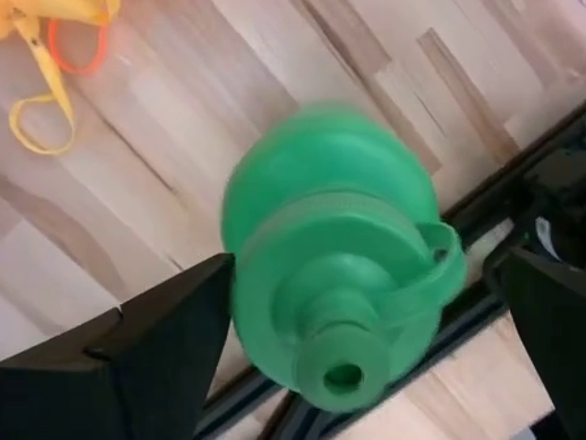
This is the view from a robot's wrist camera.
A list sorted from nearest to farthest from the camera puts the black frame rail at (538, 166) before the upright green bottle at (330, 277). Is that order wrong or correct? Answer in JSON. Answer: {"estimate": "wrong"}
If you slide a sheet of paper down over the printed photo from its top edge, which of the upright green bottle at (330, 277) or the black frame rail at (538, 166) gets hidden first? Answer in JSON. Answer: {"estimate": "the black frame rail"}
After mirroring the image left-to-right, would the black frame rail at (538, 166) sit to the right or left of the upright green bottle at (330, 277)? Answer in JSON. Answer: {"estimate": "left"}
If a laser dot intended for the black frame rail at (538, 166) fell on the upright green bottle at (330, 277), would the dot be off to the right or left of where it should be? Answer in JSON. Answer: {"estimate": "left"}
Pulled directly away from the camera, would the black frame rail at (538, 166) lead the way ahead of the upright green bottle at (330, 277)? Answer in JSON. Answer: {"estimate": "yes"}
